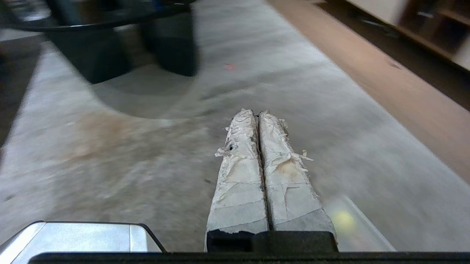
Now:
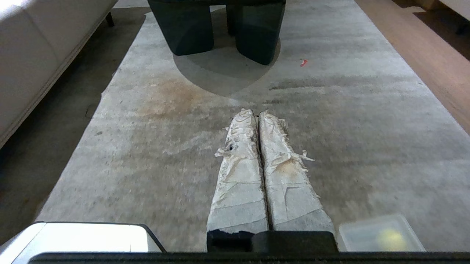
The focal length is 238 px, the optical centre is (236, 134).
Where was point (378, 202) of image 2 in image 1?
[324, 187]
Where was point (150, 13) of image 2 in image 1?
[48, 42]
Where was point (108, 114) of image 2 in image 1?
[18, 171]
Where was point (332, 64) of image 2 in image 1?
[255, 63]
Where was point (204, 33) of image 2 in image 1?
[117, 55]
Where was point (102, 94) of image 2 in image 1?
[4, 147]
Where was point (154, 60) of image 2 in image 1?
[65, 94]
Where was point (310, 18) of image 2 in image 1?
[225, 21]
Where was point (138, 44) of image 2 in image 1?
[42, 79]
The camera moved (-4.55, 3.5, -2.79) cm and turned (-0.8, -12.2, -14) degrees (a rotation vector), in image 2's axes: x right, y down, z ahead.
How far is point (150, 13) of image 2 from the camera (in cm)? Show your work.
In image 1: (48, 42)
Lens distortion: small
With the camera's turn undone = (48, 42) rotated by (0.8, 12.2, 14) degrees = (142, 17)
Disparity in x = 142 − 150 = -8 px, too small to triangulate
Depth by eye ≈ 171.1 cm
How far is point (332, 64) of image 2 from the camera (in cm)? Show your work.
In image 1: (255, 63)
Lens distortion: small
With the camera's turn undone = (255, 63) rotated by (0.8, 12.2, 14) degrees = (326, 69)
Disparity in x = 326 − 332 = -6 px, too small to triangulate
Depth by eye ≈ 120.5 cm
